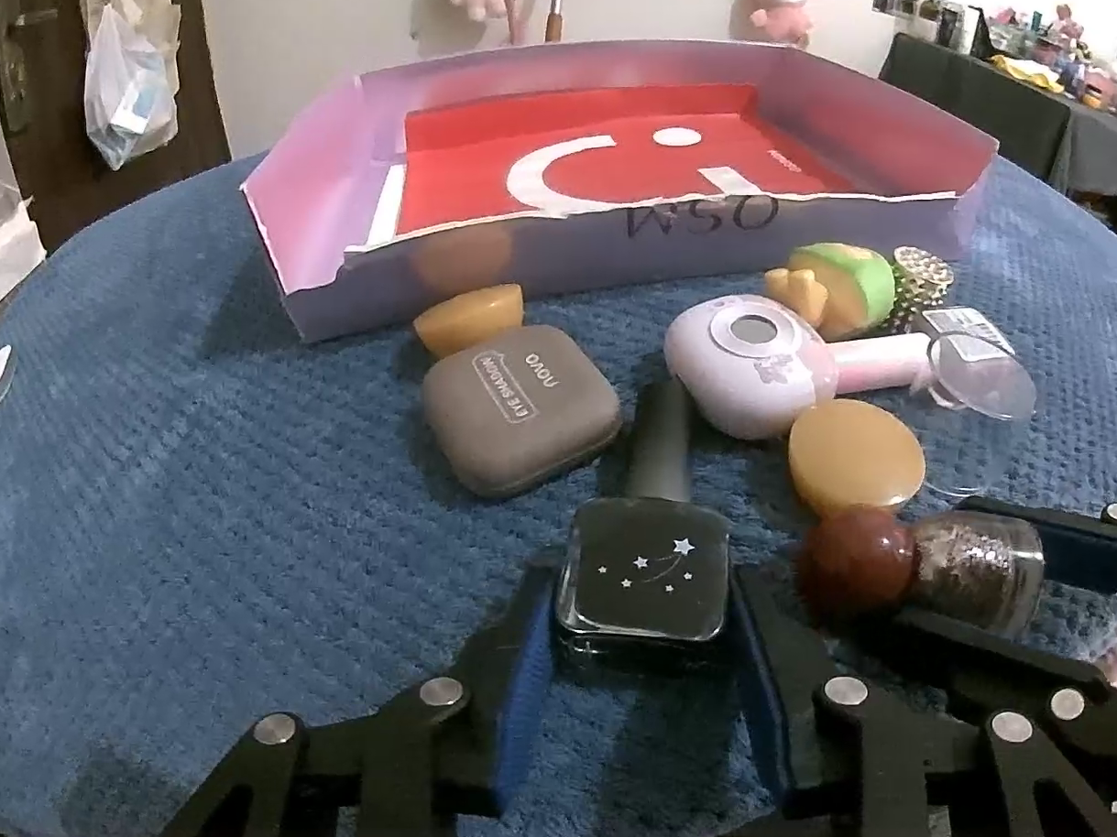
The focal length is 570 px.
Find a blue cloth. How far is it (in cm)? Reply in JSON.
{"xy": [187, 515], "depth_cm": 13.5}
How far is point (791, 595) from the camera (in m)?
0.128
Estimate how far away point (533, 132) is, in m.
0.340
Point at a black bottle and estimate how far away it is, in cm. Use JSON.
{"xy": [642, 592], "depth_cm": 10.9}
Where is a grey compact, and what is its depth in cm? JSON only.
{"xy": [521, 423], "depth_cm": 14.2}
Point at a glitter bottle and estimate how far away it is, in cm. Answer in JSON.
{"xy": [975, 574], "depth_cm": 10.5}
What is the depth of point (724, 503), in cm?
14.6
